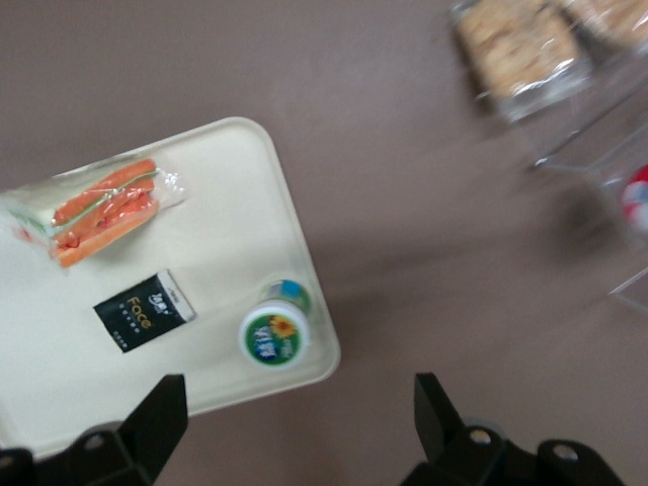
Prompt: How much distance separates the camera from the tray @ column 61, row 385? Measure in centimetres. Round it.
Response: Its depth is about 41 centimetres.

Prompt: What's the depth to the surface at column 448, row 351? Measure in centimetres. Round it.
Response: About 40 centimetres.

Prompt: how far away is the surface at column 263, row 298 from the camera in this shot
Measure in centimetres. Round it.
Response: Approximately 35 centimetres.

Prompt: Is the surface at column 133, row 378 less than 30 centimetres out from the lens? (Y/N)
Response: N.

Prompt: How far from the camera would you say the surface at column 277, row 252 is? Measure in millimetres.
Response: I'd estimate 376 millimetres.

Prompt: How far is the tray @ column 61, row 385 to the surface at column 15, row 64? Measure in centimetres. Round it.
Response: Approximately 32 centimetres.

